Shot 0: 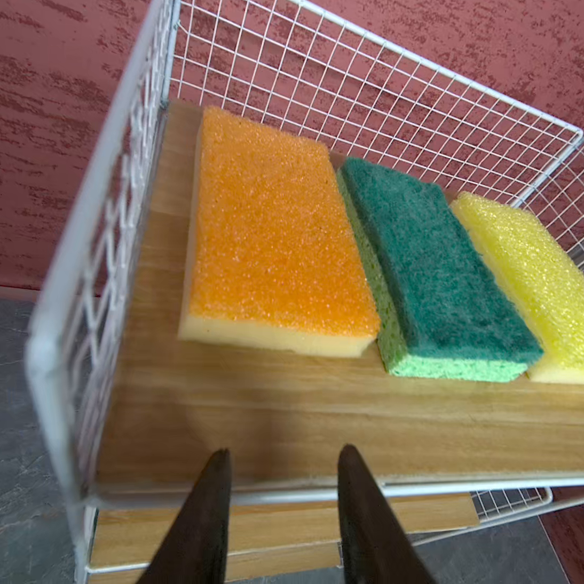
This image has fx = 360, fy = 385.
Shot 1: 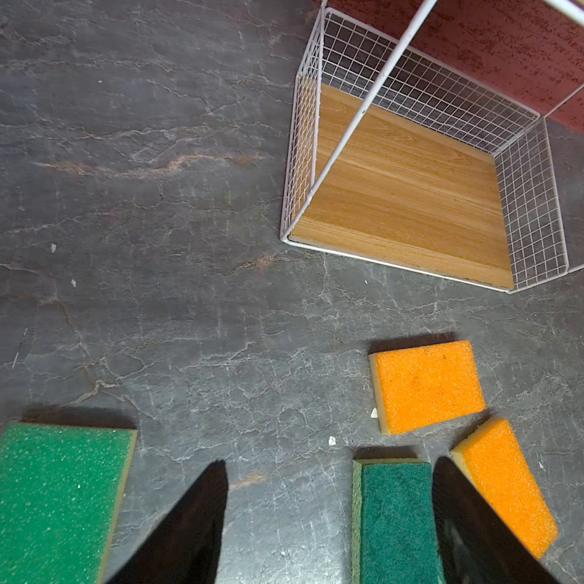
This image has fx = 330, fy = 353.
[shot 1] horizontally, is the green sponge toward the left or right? Left
